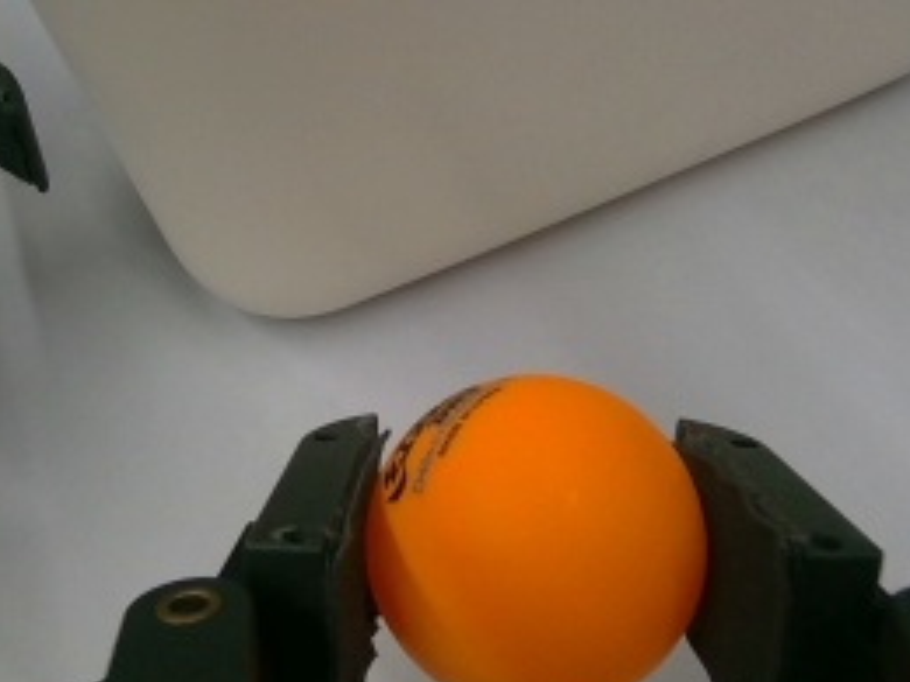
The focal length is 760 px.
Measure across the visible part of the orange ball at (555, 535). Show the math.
Physical span ≈ 3.7 cm
Opposite edges: (386, 620), (683, 471)
Apparent span = √((683 - 386)² + (620 - 471)²) = 332 px
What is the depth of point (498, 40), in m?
0.15
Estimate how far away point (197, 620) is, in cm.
6.5
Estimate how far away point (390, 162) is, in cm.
16.2
